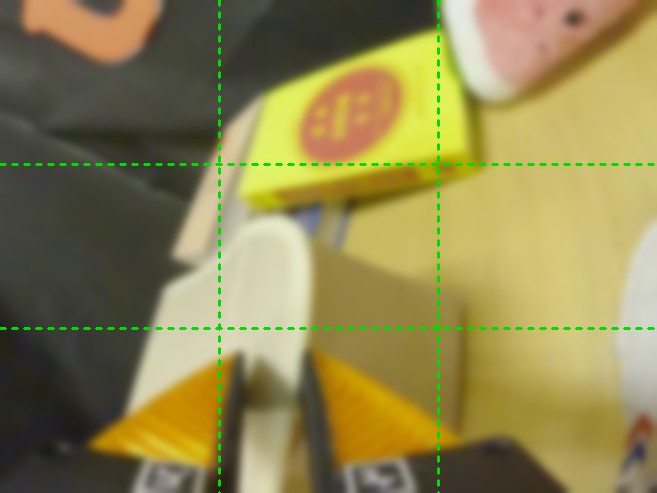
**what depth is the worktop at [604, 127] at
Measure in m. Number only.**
0.243

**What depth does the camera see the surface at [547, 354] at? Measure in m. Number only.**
0.225

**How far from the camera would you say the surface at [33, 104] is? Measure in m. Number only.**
0.745

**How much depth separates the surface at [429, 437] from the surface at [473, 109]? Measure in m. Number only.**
0.257

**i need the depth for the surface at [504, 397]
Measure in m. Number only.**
0.233

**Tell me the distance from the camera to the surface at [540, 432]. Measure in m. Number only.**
0.201

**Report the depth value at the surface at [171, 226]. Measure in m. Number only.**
0.980

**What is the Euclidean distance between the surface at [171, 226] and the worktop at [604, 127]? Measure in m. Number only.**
0.951

